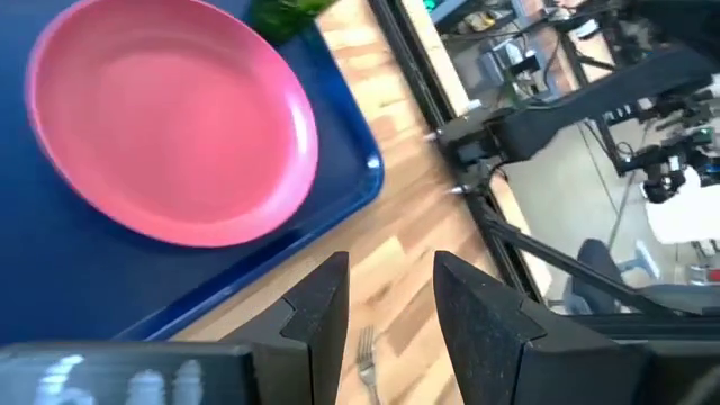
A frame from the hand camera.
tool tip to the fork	37.2 cm
